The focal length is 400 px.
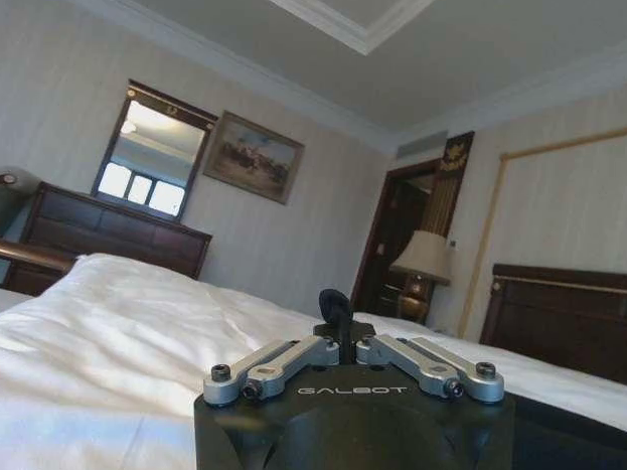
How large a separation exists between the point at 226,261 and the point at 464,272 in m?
1.983

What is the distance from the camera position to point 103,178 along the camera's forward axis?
3120 mm

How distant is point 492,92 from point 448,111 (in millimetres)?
472

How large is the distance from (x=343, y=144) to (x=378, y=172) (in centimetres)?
49.1

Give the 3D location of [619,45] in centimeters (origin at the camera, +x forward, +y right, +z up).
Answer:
(221.5, 172.8, 107.0)

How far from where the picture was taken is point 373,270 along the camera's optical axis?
3.952 m

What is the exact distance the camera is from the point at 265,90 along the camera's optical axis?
12.055ft

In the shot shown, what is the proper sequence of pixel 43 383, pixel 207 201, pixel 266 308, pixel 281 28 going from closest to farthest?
pixel 43 383
pixel 266 308
pixel 281 28
pixel 207 201

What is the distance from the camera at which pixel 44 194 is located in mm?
2593

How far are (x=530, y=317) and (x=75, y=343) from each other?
90.33 inches

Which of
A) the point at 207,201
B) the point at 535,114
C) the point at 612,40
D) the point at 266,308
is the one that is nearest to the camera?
the point at 266,308

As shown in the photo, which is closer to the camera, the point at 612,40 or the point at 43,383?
the point at 43,383

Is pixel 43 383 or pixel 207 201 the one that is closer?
pixel 43 383

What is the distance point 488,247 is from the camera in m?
2.620

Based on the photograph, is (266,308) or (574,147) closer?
(266,308)

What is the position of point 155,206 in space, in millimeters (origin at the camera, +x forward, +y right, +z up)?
(3283, -1299, 232)

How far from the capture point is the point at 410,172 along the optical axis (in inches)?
149.76

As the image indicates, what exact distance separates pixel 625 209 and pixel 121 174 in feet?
10.949

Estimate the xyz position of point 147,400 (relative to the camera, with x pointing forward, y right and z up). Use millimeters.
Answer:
(284, -119, -119)

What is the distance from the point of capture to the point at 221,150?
351.7cm

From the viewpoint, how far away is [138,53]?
3254 mm

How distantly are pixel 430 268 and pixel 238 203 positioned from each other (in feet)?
5.913

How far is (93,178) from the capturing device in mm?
3116
